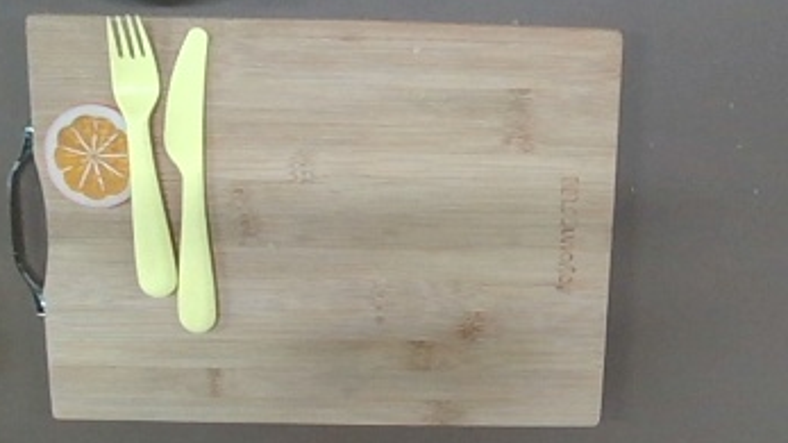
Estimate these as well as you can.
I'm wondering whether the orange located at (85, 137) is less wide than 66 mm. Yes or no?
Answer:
Yes
